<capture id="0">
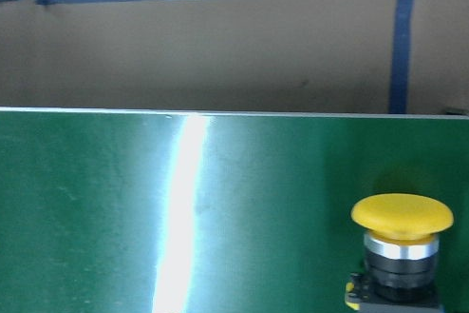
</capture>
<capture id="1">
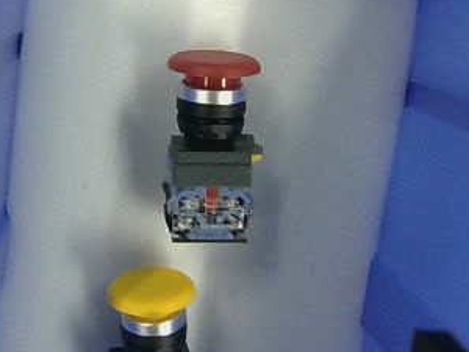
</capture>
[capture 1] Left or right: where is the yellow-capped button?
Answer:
left
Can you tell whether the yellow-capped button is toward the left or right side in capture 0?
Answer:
right
